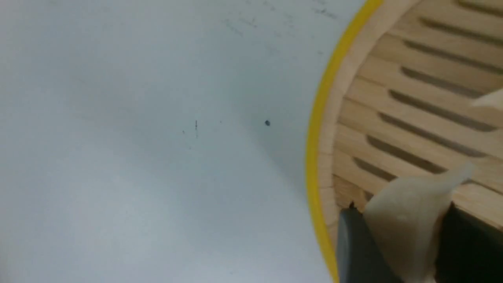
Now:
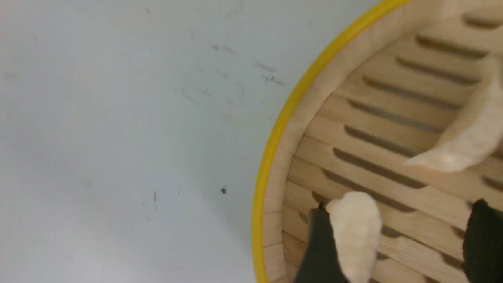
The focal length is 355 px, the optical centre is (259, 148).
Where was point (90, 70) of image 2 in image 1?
out of view
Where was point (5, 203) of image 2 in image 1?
[38, 124]
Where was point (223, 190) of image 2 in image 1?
[267, 122]
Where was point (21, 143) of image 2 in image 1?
[53, 62]
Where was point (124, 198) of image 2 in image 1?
[161, 124]
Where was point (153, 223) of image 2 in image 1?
[192, 152]
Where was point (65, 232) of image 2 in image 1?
[100, 156]
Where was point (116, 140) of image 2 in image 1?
[152, 61]
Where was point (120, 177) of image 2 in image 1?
[157, 102]
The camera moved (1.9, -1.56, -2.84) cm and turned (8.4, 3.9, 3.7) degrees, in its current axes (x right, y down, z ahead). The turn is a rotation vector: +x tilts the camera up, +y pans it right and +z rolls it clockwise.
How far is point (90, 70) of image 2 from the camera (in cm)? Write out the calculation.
Match in image 1: out of view, so can't triangulate
Estimated depth ≈ 36.6 cm
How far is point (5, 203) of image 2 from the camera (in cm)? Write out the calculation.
Match in image 1: (38, 124)
Lens distortion: small
Corrected for the turn = (38, 124) rotated by (-8.4, -3.9, -3.7) degrees = (3, 192)
Parallax in y = 192 − 203 = -11 px
Pixels from centre = 192 − 148 = 44 px
Depth = (focal length × move down − pixels from centre × move ahead) ÷ parallax = (355 × (-1.56) − 44 × (-2.84)) ÷ (-11) = (-553.8 − (-124.96)) ÷ (-11) = -428.84 ÷ (-11) = 39.0 cm
